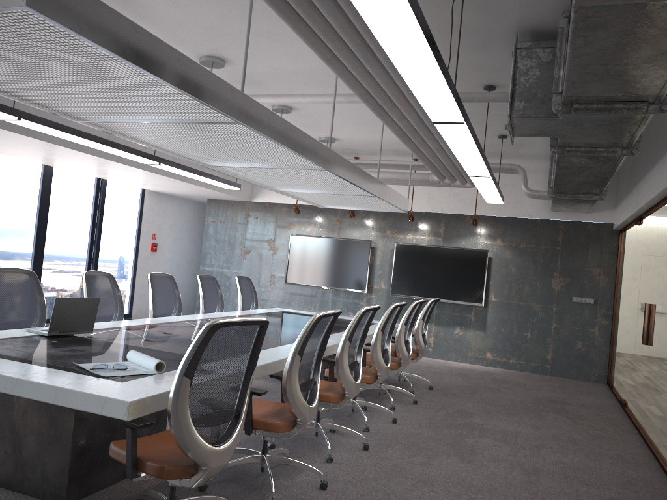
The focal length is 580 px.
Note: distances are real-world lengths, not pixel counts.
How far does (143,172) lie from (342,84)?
3841 millimetres

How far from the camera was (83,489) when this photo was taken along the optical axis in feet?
10.6

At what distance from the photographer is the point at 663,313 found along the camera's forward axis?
18.0 ft

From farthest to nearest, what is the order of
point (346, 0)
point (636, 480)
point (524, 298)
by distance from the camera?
point (524, 298) > point (636, 480) > point (346, 0)

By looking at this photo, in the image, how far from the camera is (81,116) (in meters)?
4.10

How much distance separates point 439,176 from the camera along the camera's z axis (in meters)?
7.98

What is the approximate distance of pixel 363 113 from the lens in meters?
7.16

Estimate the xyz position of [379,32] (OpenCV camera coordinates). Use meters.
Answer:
(0.20, -0.93, 2.47)

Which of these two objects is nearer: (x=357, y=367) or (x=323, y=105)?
(x=357, y=367)

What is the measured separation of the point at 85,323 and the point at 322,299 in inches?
264

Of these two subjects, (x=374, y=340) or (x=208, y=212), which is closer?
(x=374, y=340)

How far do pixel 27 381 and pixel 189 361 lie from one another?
2.85 ft

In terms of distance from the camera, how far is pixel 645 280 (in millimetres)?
6597

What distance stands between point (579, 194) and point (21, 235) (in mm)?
8058

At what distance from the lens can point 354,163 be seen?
30.6ft

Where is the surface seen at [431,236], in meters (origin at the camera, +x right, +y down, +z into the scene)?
(1.72, -0.23, 10.15)

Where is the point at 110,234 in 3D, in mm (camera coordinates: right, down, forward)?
(-4052, -278, 10491)

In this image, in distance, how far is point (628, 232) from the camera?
8382 mm

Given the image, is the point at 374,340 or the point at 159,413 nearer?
the point at 159,413

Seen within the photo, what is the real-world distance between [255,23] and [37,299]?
290cm

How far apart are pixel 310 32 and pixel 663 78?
205cm

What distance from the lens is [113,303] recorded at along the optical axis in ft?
18.2

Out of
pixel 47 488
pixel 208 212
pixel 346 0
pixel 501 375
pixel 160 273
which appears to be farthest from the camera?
pixel 208 212
